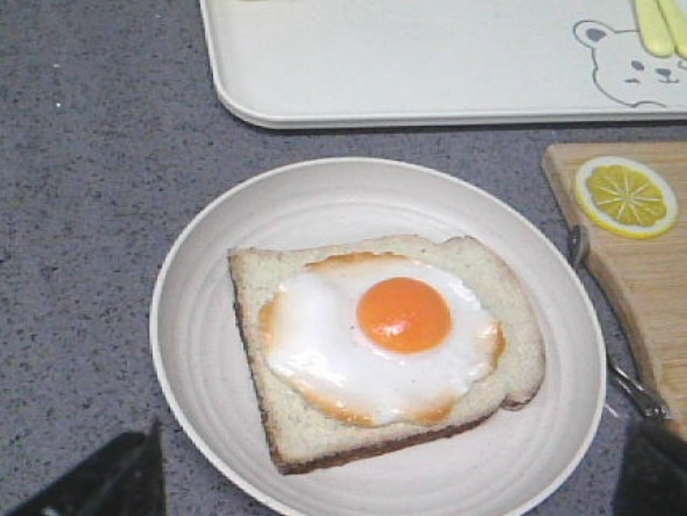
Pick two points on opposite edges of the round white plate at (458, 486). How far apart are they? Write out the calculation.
Actual size: about 19.3 cm
Edges: (153, 350), (601, 350)
Size in the image = 601 - 153 = 448 px
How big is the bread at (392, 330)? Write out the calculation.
Actual size: about 13.4 cm
Edges: (250, 366), (527, 297)
Size in the image = sqrt((527 - 250)^2 + (366 - 297)^2) = 285 px
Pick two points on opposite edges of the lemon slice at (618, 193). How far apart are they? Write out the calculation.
Actual size: about 5.9 cm
Edges: (577, 173), (674, 221)
Size in the image = sqrt((674 - 577)^2 + (221 - 173)^2) = 108 px
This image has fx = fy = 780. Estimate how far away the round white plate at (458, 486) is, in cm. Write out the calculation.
Depth = focal length * actual size / size in the image = 780 * 19.3 / 448 = 33.6 cm
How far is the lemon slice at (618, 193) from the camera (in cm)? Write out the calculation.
Depth = focal length * actual size / size in the image = 780 * 5.9 / 108 = 42.6 cm
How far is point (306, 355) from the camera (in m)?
0.320
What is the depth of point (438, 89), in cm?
48.0
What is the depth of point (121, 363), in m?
0.331
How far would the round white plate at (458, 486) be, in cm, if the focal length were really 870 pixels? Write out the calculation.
Depth = focal length * actual size / size in the image = 870 * 19.3 / 448 = 37.5 cm
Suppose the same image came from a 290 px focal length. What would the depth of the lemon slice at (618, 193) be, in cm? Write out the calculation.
Depth = focal length * actual size / size in the image = 290 * 5.9 / 108 = 15.8 cm
